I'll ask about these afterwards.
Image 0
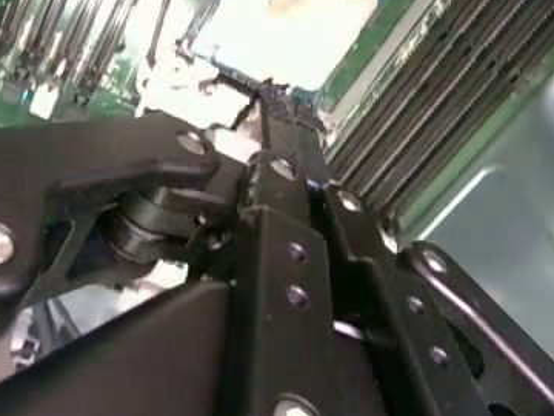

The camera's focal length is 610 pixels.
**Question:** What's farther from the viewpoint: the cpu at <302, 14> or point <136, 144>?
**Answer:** the cpu at <302, 14>

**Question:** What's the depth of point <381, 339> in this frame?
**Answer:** 92 mm

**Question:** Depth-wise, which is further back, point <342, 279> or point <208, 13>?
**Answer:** point <208, 13>

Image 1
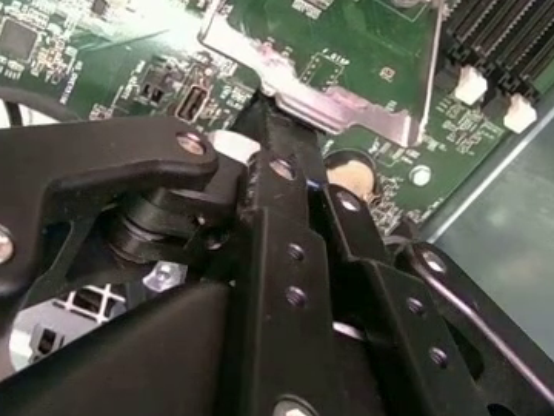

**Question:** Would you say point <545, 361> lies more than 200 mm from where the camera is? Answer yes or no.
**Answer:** no

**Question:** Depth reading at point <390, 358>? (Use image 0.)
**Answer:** 88 mm

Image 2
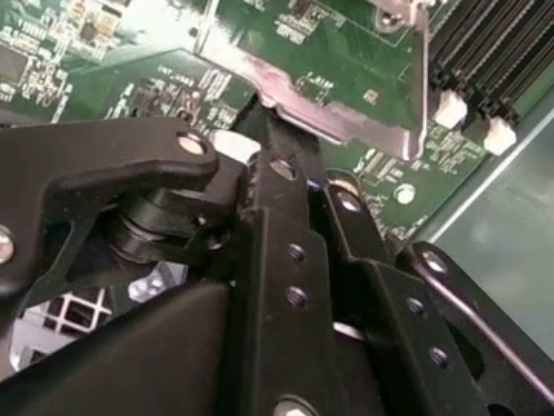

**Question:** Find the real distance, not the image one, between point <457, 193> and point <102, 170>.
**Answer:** 170 mm

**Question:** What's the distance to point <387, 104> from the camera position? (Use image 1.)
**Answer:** 209 mm

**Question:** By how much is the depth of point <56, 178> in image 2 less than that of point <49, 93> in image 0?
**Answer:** 107 mm

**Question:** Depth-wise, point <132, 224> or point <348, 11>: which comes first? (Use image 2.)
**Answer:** point <132, 224>

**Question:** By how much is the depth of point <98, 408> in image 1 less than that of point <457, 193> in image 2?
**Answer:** 171 mm

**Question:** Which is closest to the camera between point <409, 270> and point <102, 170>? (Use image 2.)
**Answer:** point <102, 170>

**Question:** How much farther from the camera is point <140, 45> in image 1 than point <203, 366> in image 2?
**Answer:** 117 mm

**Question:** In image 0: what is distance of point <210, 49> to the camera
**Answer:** 194 mm

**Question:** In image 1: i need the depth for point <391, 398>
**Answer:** 84 mm

